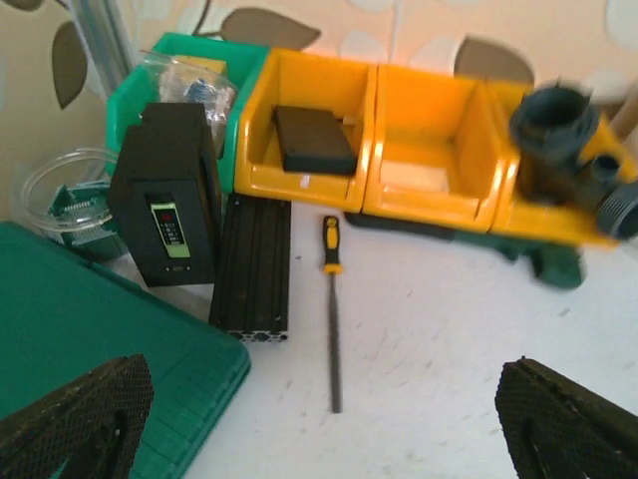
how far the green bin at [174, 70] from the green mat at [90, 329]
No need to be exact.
28 cm
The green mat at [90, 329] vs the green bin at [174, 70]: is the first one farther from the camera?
no
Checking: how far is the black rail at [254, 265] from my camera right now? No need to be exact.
33 cm
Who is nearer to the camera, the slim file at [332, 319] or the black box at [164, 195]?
the black box
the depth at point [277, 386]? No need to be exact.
28 cm
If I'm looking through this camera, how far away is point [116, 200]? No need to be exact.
24 cm
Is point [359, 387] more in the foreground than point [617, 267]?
yes
